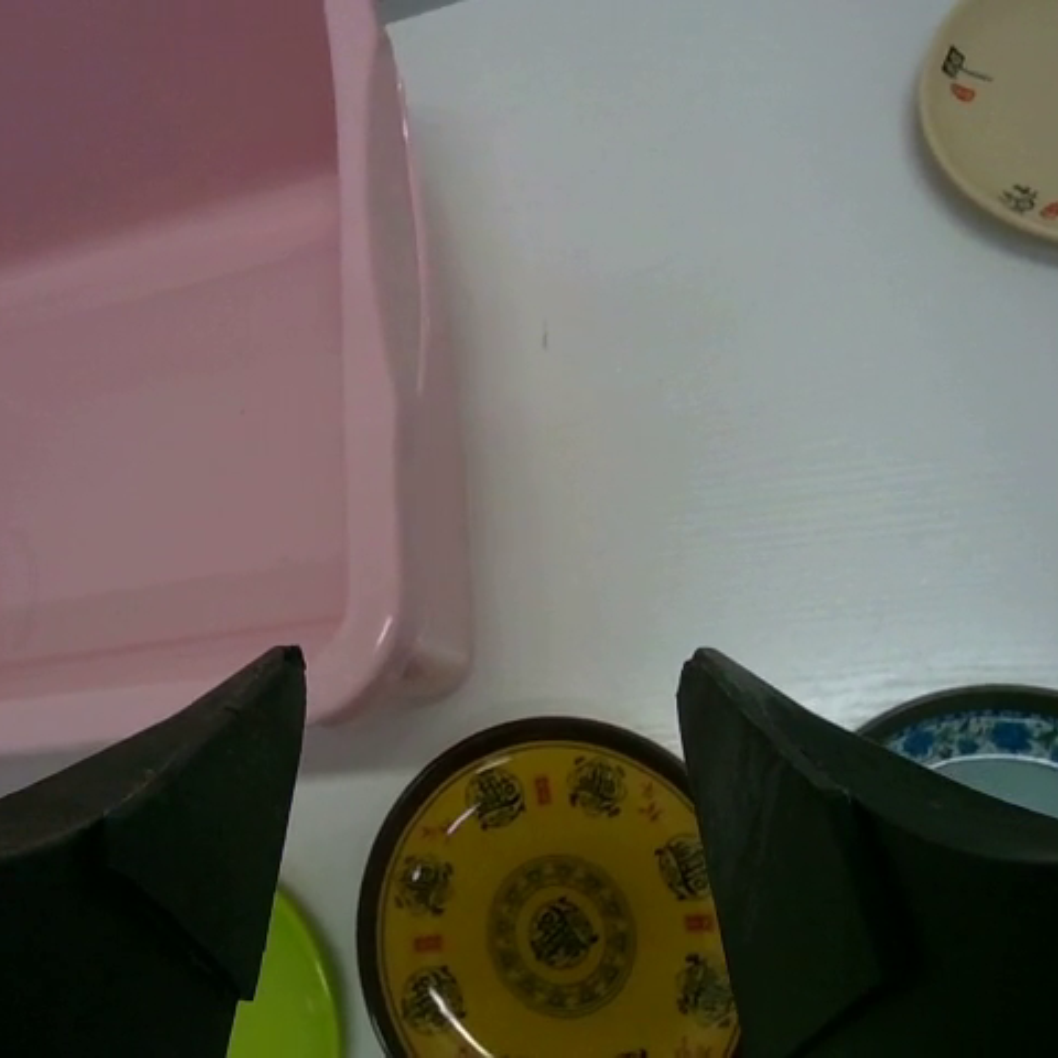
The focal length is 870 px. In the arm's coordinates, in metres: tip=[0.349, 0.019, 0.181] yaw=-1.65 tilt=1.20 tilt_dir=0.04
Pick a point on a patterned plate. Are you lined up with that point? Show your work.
Patterned plate: at (538, 920)
Going straight down, the gripper lands at: (649, 752)
Gap right in the picture ≈ -0.044 m
Gap up in the picture ≈ -0.059 m
Picture right, in the arm's axes = (cos(yaw), sin(yaw)) = (cos(-1.65), sin(-1.65)) = (-0.079, -0.997)
Picture up, in the arm's axes = (-sin(yaw), cos(yaw)) = (0.997, -0.079)
Move = gap right × picture right + gap up × picture up = -0.044 × (-0.079, -0.997) + (-0.059) × (0.997, -0.079) = (-0.055, 0.049) m
New position = tip + move = (0.349, 0.019) + (-0.055, 0.049) = (0.294, 0.068) m
Distance to move = √((-0.055)² + 0.049²) = 0.074 m
Lined up (within 0.02 m)? 0.074 ≥ 0.02, so no
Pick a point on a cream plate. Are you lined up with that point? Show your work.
Cream plate: at (1056, 104)
Going straight down, the gripper lands at: (649, 752)
Gap right in the picture ≈ 0.181 m
Gap up in the picture ≈ 0.249 m
Picture right, in the arm's axes = (cos(yaw), sin(yaw)) = (cos(-1.65), sin(-1.65)) = (-0.079, -0.997)
Picture up, in the arm's axes = (-sin(yaw), cos(yaw)) = (0.997, -0.079)
Move = gap right × picture right + gap up × picture up = 0.181 × (-0.079, -0.997) + 0.249 × (0.997, -0.079) = (0.234, -0.200) m
New position = tip + move = (0.349, 0.019) + (0.234, -0.200) = (0.583, -0.181) m
Distance to move = √(0.234² + (-0.200)²) = 0.308 m
Lined up (within 0.02 m)? 0.308 ≥ 0.02, so no
